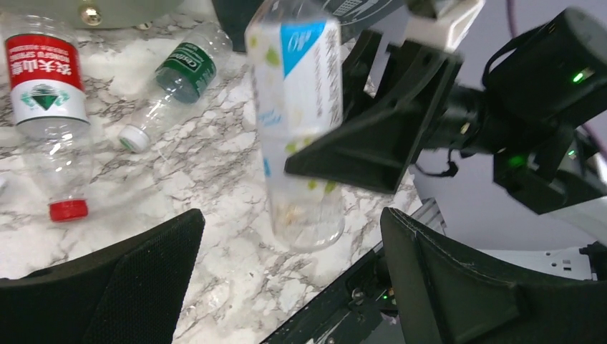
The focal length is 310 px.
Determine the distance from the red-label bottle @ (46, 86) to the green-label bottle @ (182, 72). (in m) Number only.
0.147
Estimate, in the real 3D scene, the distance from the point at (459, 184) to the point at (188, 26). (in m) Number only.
0.699
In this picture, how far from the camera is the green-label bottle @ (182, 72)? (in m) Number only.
0.408
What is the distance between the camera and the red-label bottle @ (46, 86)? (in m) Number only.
0.309
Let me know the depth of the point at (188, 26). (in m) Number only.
0.501
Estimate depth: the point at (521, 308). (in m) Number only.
0.055
